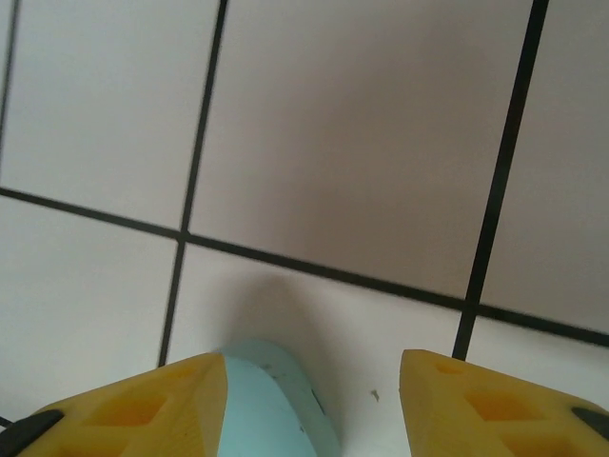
Prompt: Estimate depth: the spot at [310, 386]. Give it in m. A rough figure will do.
Response: Its depth is about 0.12 m.

Prompt: depth of the spot at [182, 321]
Give it in m. A rough figure will do.
Response: It's roughly 0.14 m from the lens.

Prompt: If you stretched a string from the spot at [520, 30] straight to the spot at [310, 386], how long would it be? Give it in m. A rough figure will do.
Response: roughly 0.12 m

